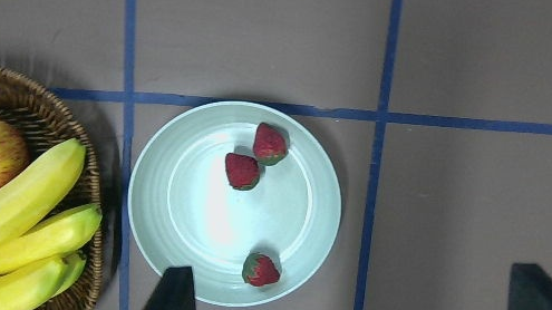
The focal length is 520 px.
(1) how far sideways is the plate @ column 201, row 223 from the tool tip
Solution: 0.127 m to the left
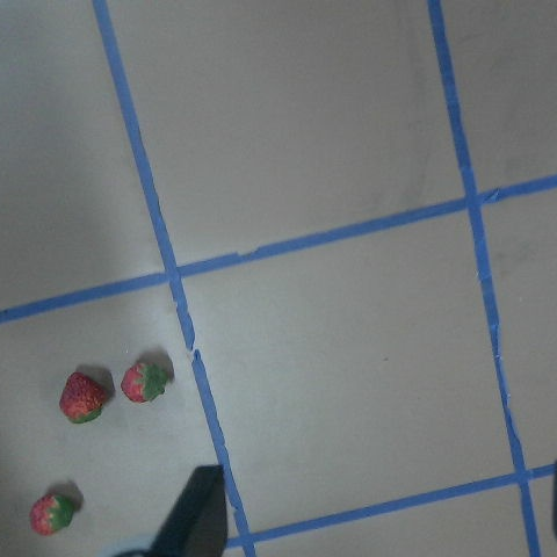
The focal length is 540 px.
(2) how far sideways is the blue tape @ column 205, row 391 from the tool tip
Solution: 0.130 m to the left
